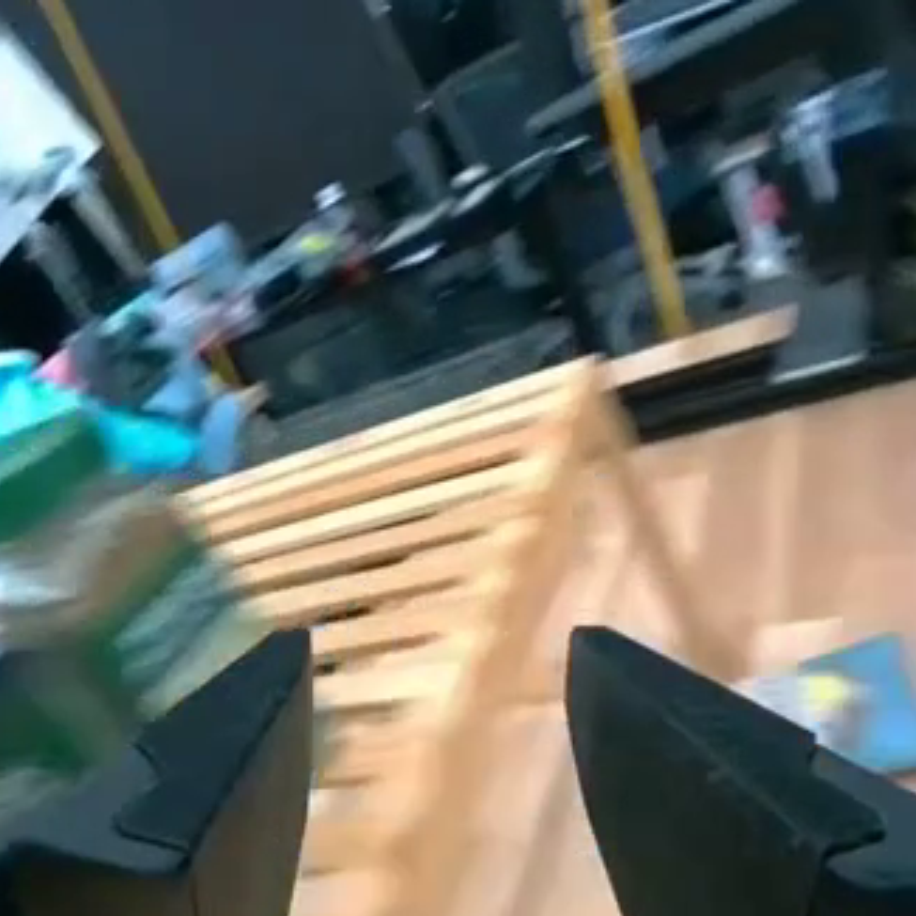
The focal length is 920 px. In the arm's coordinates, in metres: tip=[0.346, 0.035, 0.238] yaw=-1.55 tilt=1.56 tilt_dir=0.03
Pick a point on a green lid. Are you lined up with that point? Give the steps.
Green lid: pixel (18, 483)
Going straight down, the gripper lands: below the image
Gap right in the image ≈ -0.079 m
Gap up in the image ≈ 0.094 m
Image right, in the arm's axes = (cos(yaw), sin(yaw)) = (cos(-1.55), sin(-1.55)) = (0.021, -1.000)
Image up, in the arm's axes = (-sin(yaw), cos(yaw)) = (1.000, 0.021)
Move = gap right · image right + gap up · image up = -0.079 · (0.021, -1.000) + 0.094 · (1.000, 0.021) = (0.092, 0.081) m
New position = tip + move = (0.346, 0.035) + (0.092, 0.081) = (0.438, 0.116) m
Distance to move = √(0.092² + 0.081²) = 0.123 m
Lined up (within 0.02 m)? 0.123 ≥ 0.02, so no
